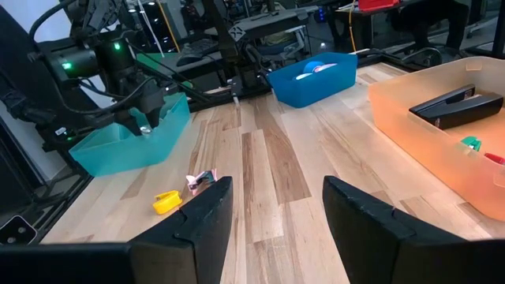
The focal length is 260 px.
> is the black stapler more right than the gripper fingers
yes
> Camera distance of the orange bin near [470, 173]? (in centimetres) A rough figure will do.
24
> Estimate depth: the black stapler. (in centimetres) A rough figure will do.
36
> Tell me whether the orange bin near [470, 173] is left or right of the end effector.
right
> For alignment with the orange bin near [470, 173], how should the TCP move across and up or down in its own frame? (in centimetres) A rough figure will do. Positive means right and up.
(19, -6)
